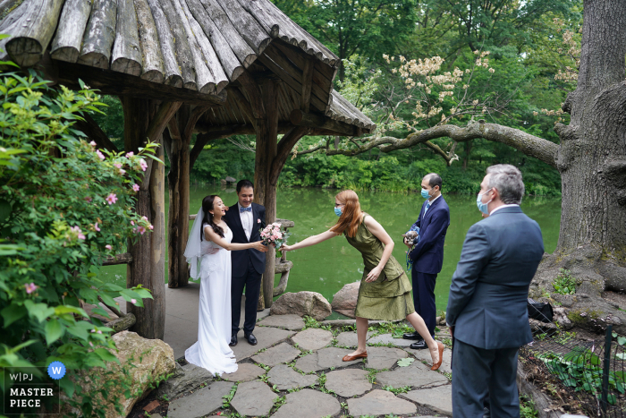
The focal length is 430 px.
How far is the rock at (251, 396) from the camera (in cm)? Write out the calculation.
Edges: (232, 398), (277, 398)
Real span ~ 37.1 cm
Span in the image = 277 - 232 = 45 px
Distance from the camera = focal length * real span / span in the image = 430 * 37.1 / 45 = 354.5 cm
